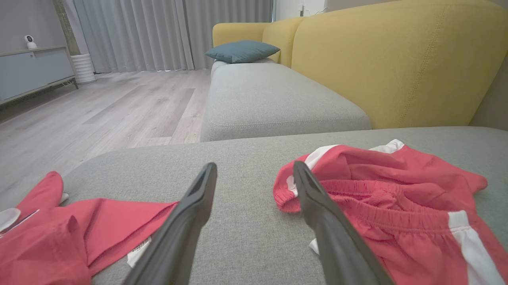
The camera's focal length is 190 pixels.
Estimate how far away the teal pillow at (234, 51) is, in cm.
168.2
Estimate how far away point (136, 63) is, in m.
3.224
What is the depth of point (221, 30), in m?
2.482
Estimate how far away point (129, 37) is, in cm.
302.4
